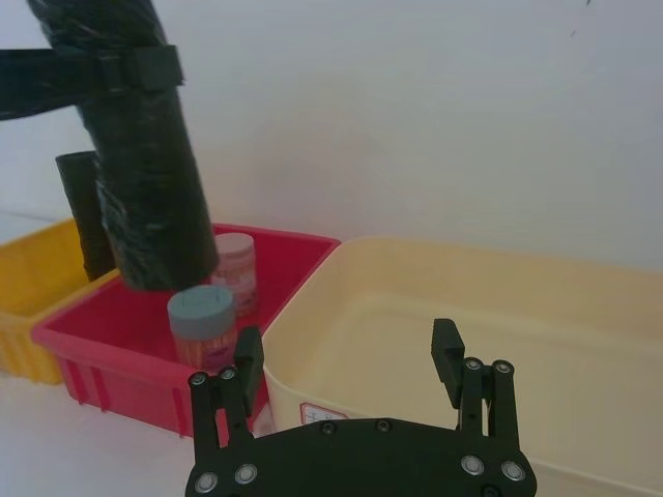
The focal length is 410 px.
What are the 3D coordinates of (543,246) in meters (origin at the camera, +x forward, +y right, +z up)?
(0.449, 0.233, 0.002)

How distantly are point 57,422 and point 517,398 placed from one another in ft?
1.192

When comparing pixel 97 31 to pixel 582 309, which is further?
pixel 582 309

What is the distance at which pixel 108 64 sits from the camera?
17.1cm

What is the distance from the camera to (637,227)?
0.408 metres

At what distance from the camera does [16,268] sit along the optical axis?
0.446 metres

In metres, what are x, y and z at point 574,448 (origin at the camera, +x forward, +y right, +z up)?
(0.292, 0.175, -0.145)

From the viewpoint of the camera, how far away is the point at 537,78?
38.5 cm

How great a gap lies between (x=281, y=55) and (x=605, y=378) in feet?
1.498

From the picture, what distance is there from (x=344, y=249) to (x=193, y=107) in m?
0.280

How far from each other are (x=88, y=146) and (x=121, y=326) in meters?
0.362

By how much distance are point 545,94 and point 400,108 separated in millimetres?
141

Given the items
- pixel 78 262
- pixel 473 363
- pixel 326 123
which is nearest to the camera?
pixel 473 363

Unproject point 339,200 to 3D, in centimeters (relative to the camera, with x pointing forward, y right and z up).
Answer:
(50.7, 0.7, 6.0)

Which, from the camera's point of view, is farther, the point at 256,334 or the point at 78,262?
the point at 78,262

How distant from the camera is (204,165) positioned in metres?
0.550

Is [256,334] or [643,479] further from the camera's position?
[643,479]

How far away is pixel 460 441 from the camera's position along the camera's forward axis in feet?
0.356

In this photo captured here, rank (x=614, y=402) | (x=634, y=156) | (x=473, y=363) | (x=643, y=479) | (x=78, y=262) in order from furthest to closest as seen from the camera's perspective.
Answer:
(x=78, y=262)
(x=634, y=156)
(x=614, y=402)
(x=643, y=479)
(x=473, y=363)

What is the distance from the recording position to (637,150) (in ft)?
1.250

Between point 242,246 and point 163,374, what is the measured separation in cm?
16.5

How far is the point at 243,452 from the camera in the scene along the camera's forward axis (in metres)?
0.108

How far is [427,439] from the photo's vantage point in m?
0.110
